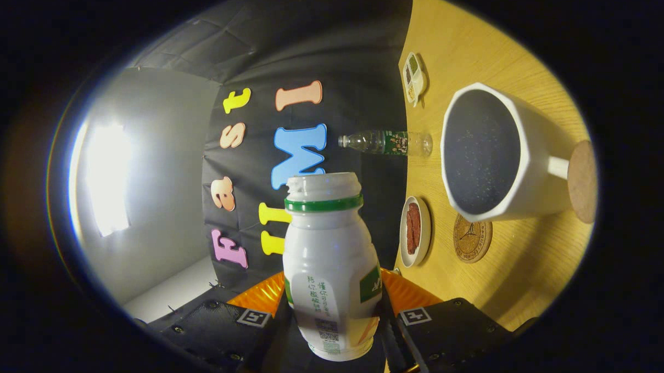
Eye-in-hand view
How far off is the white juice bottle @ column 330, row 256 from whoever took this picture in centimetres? 7.5 centimetres
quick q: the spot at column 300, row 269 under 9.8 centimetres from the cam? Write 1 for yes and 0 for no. 1
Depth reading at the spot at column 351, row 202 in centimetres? 8.2 centimetres
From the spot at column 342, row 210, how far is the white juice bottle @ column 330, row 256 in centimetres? 2.5 centimetres
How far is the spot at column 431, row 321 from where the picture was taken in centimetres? 4.5 centimetres
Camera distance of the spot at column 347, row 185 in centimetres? 8.2 centimetres
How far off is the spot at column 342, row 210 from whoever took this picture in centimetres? 8.0 centimetres
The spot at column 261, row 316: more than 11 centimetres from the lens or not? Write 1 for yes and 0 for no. 0
